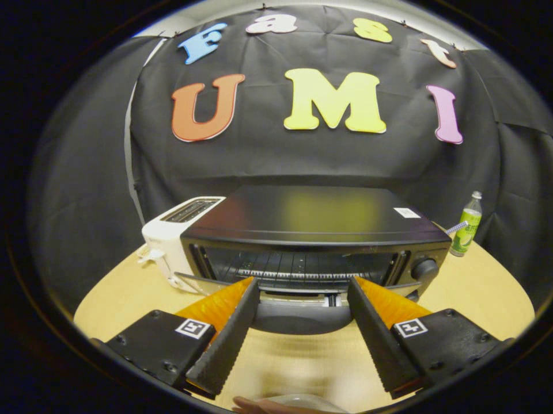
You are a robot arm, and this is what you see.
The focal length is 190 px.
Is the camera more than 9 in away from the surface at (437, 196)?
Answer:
yes
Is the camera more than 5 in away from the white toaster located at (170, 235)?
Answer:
yes
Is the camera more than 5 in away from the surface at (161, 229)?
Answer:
yes
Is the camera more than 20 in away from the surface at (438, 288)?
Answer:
no
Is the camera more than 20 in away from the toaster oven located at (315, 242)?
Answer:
no
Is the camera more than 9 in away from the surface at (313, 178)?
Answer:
yes
